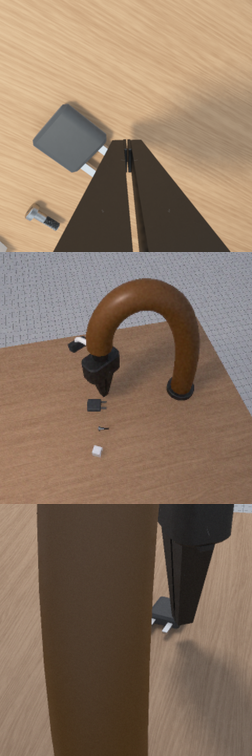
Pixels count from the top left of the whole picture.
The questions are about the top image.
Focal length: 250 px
How far must I push the gripper forward so the fingertips line up with the charger? -> approximately 0.010 meters
How much distance separates the camera from the bolt? -> approximately 0.221 meters
I need to point straight at the bolt. How much left/right, how much up/down? -> left 0.073 meters, down 0.079 meters
What is the up/down distance the TCP must travel in the tool frame to align with the charger? -> up 0.002 meters
In the left-right direction, how far is the charger from the fingers? -> left 0.041 meters
